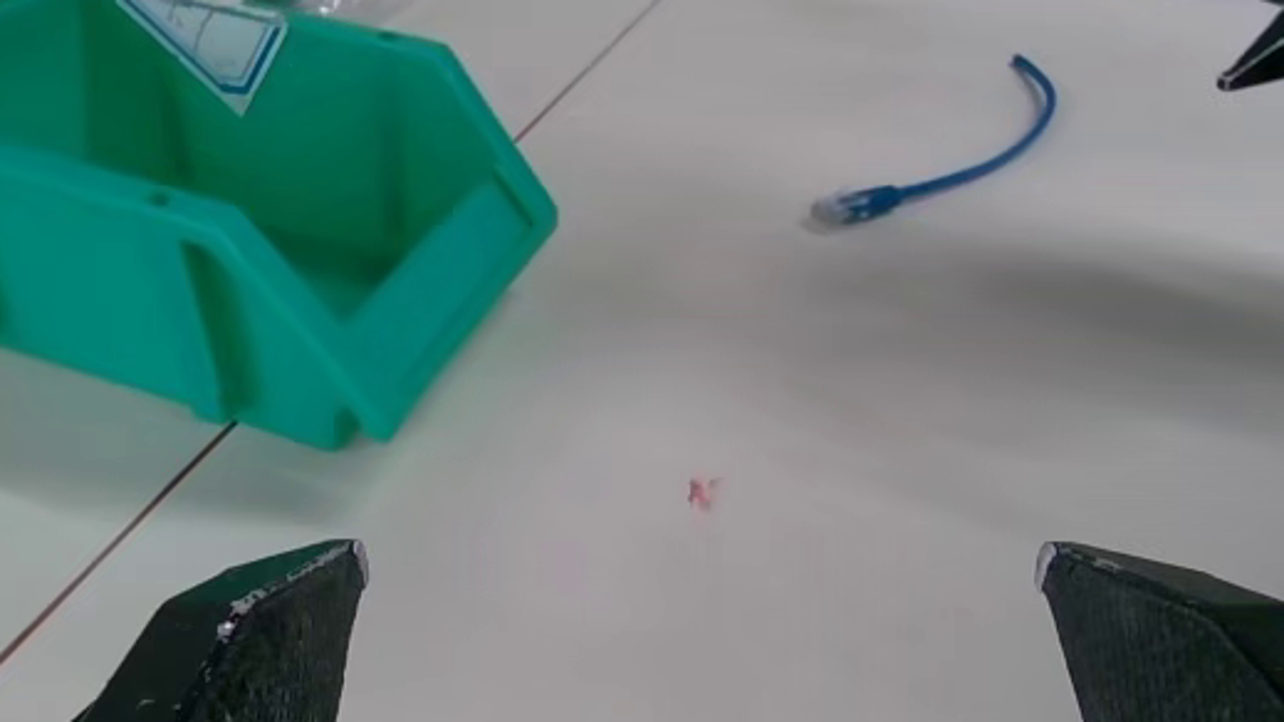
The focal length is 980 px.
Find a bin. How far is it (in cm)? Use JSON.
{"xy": [191, 253], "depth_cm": 22.7}
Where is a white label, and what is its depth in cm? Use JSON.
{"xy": [218, 30], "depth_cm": 29.7}
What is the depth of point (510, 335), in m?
0.315
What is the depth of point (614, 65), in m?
0.463
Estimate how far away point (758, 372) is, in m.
0.309
